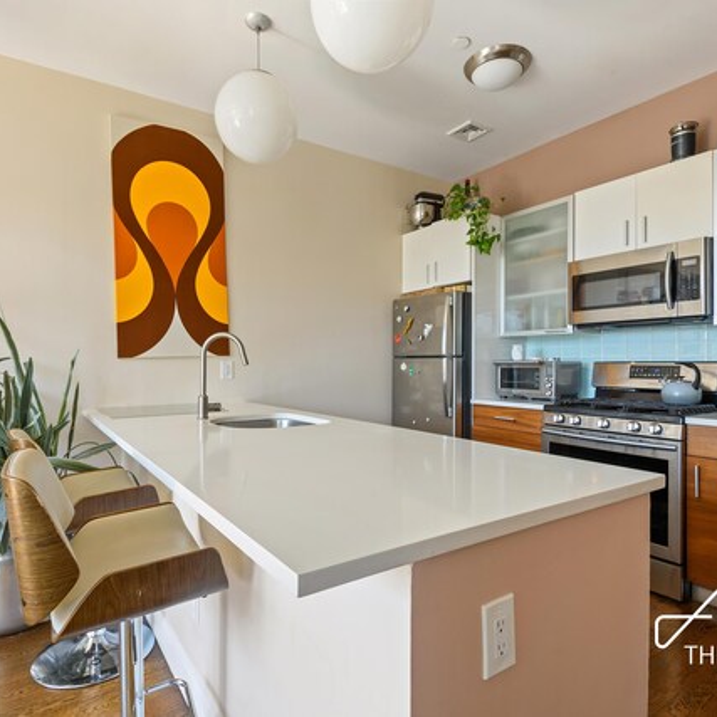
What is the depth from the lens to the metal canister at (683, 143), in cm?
252.3
